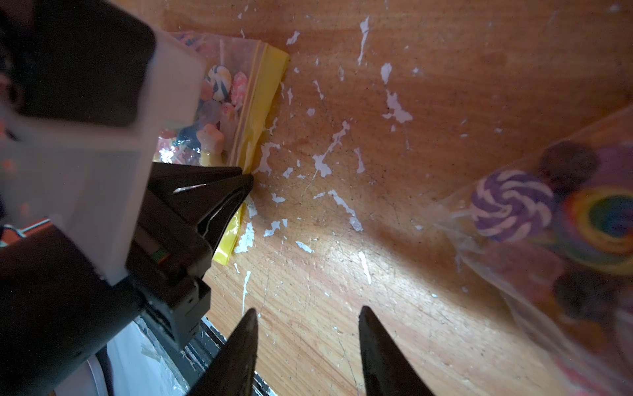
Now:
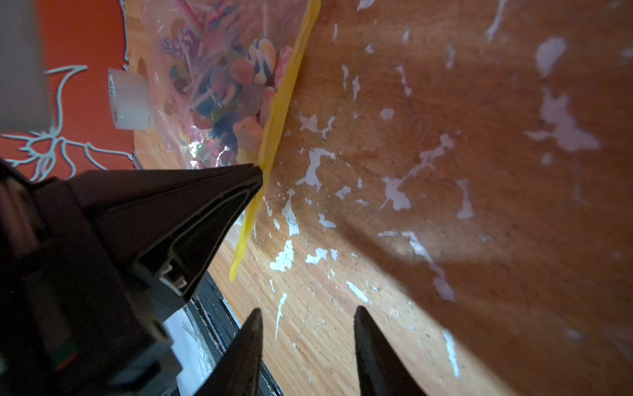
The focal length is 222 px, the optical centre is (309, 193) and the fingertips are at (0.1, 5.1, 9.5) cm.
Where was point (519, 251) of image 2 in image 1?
[389, 185]
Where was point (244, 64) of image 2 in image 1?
[205, 84]
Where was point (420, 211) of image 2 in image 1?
[337, 174]
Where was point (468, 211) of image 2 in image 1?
[362, 167]
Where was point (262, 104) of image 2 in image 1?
[221, 116]
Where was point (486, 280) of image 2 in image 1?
[376, 209]
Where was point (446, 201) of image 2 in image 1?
[350, 163]
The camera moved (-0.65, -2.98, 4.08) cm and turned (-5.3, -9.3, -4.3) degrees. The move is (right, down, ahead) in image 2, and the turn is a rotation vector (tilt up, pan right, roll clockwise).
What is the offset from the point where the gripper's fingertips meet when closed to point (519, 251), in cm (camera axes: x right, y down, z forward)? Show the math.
In image 1: (389, 185)
Lens distortion: small
Corrected for the turn = (389, 185) rotated by (5.3, 9.3, 4.3) degrees = (435, 171)
Shift in x = 435 - 519 = -84 px
Pixels from centre = 435 - 309 = 126 px
Depth = (focal length * move right - pixels from centre * move ahead) / shift = (222 * (-0.65) - 126 * 4.08) / (-84) = (-144.3 - 514.08) / (-84) = -658.38 / (-84) = 7.8 cm
Right of the camera = (x - centre x) * depth / focal length = (519 - 309) * 7.8 / 222 = 7.4 cm
Down from the camera = (y - centre y) * depth / focal length = (251 - 193) * 7.8 / 222 = 2.0 cm
From the fingertips = (right, down, depth) - fingertips = (7.4, 2.0, 7.8) - (0.1, 5.1, 9.5) = (7.3, -3.1, -1.7) cm
Would the fingertips close on that exact spot? no
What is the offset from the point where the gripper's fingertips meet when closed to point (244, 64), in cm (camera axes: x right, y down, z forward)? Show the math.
In image 1: (205, 84)
Lens distortion: small
Corrected for the turn = (205, 84) rotated by (5.3, 9.3, 4.3) degrees = (251, 58)
Shift in x = 251 - 244 = 7 px, too small to triangulate
Estimated depth: about 15.7 cm
Right of the camera: about -4.6 cm
Down from the camera: about -8.5 cm
From the fingertips = (right, down, depth) - fingertips = (-4.6, -8.5, 15.7) - (0.1, 5.1, 9.5) = (-4.7, -13.6, 6.2) cm
Would the fingertips close on that exact spot? no
